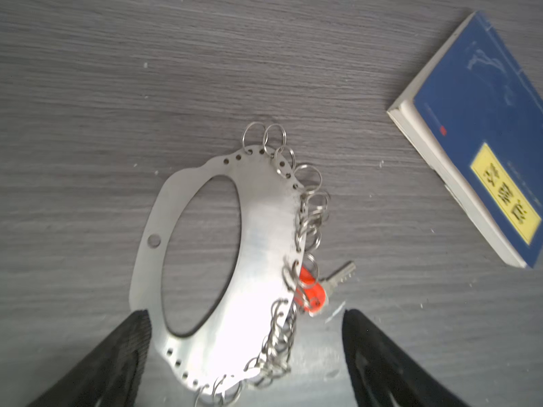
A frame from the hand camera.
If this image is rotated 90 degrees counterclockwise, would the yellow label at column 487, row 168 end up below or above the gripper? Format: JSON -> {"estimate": "above"}
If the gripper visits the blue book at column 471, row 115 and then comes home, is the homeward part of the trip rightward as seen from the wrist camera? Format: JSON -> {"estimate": "no"}
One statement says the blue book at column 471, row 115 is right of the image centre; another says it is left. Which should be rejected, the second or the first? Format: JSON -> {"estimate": "the second"}
